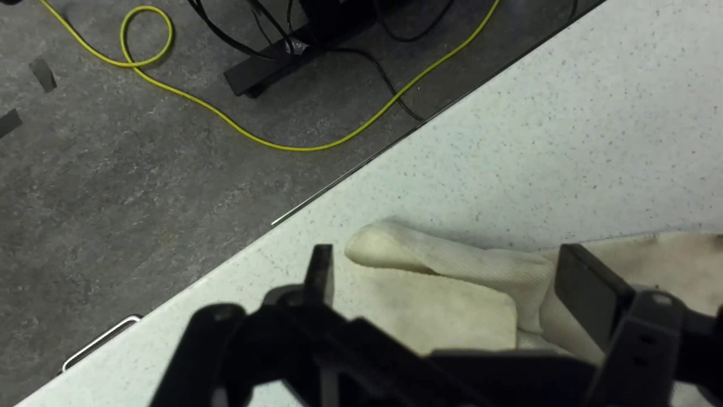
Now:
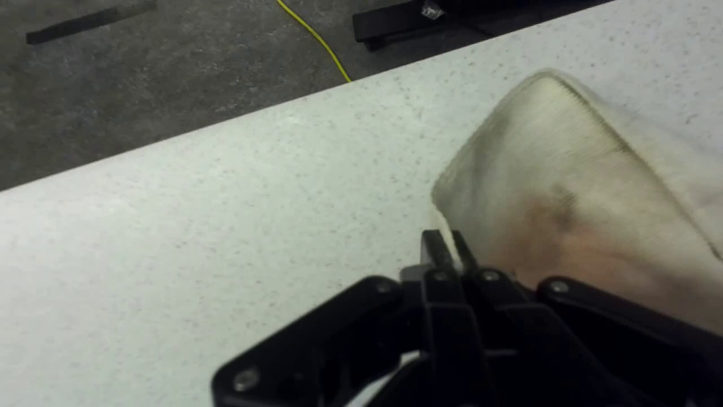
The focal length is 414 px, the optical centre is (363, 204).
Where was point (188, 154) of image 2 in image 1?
[111, 362]
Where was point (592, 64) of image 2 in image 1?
[399, 197]
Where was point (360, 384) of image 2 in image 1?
on the gripper
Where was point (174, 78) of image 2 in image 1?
[69, 186]
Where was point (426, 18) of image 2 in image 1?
[292, 55]
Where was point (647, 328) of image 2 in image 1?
on the gripper
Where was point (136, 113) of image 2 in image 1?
[43, 233]
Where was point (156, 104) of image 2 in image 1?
[60, 218]
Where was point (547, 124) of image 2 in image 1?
[379, 264]
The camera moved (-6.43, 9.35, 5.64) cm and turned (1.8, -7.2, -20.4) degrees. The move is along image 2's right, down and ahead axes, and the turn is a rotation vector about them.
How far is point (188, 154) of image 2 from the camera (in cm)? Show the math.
Same point in image 1: (111, 362)
Lens distortion: small
Without the rotation = (111, 362) rotated by (-1.8, 7.2, 20.4) degrees = (137, 282)
Disparity in y = 282 - 154 = 128 px
Pixels from centre = 282 - 204 = 78 px
Depth = (focal length * move down - pixels from centre * move ahead) / disparity = (414 * 9.35 - 78 * 5.64) / 128 = (3870.9 - 439.92) / 128 = 3430.98 / 128 = 26.8 cm
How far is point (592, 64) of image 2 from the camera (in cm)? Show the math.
Same point in image 1: (399, 197)
Lens distortion: small
Without the rotation = (399, 197) rotated by (-1.8, 7.2, 20.4) degrees = (449, 232)
Disparity in y = 232 - 64 = 168 px
Pixels from centre = 232 - 204 = 28 px
Depth = (focal length * move down - pixels from centre * move ahead) / disparity = (414 * 9.35 - 28 * 5.64) / 168 = (3870.9 - 157.92) / 168 = 3712.98 / 168 = 22.1 cm
